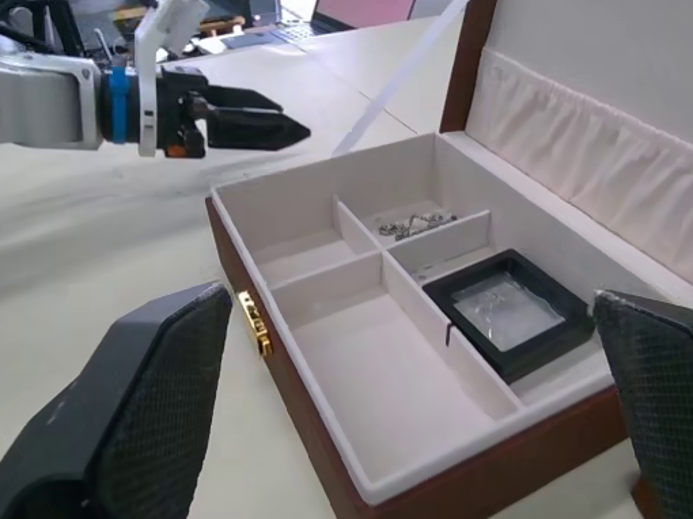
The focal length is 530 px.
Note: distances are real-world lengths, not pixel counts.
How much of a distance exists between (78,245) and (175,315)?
0.350 metres

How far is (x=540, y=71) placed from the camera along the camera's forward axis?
311mm

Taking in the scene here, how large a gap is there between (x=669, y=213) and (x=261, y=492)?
230 millimetres

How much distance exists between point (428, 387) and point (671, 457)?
184 mm

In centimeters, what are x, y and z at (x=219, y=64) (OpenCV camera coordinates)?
(-16.3, -25.0, 68.6)

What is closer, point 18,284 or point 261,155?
point 18,284

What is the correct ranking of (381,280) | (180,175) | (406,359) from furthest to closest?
(180,175), (381,280), (406,359)

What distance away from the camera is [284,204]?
13.54 inches

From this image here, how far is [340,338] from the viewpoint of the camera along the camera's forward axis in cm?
28.8

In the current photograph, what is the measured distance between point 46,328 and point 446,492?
258 mm

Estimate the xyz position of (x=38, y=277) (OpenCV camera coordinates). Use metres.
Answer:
(-0.205, 0.012, 0.359)

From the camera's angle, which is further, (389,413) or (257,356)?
(257,356)

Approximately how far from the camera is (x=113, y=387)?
0.065 m

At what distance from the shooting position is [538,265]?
0.991ft

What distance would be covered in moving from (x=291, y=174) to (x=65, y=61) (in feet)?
0.563

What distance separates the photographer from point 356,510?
6.84 inches

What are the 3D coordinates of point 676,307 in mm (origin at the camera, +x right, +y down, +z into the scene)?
(53, 8, 83)

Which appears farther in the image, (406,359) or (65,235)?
(65,235)

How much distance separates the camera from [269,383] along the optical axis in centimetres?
27.6

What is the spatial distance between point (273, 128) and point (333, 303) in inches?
6.64

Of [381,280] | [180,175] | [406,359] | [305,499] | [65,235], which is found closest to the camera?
[305,499]

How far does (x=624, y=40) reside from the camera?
0.849 feet

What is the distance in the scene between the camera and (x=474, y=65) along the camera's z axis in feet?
1.162
